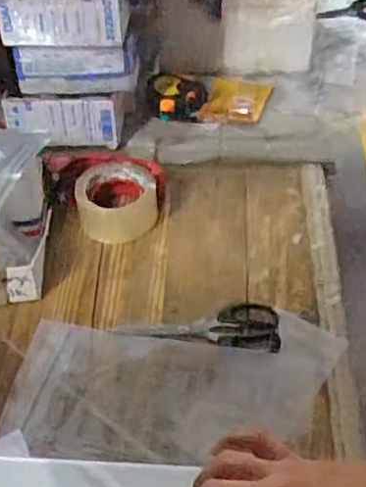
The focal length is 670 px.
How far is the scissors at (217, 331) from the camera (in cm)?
72.5
